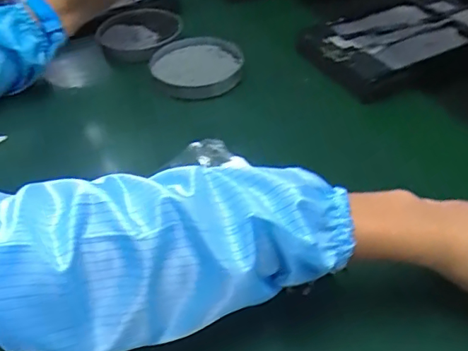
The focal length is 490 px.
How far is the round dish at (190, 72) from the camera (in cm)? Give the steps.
Endpoints: (149, 72), (244, 62)
Physical size ≈ 12.3 cm
Apparent size = √((244 - 149)² + (72 - 62)²) = 96 px
Depth = focal length × physical size / apparent size = 490 × 12.3 / 96 = 62.8 cm
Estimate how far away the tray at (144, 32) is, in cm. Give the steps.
Endpoints: (95, 39), (182, 27)
Physical size ≈ 12.3 cm
Apparent size = √((182 - 95)² + (39 - 27)²) = 88 px
Depth = focal length × physical size / apparent size = 490 × 12.3 / 88 = 68.5 cm
